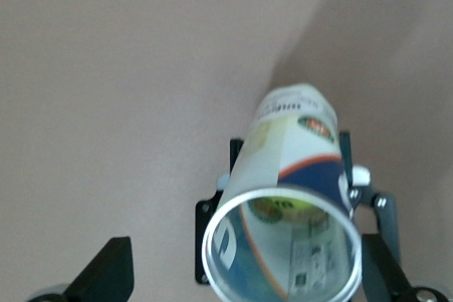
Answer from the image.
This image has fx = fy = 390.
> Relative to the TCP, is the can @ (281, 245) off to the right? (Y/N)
Y
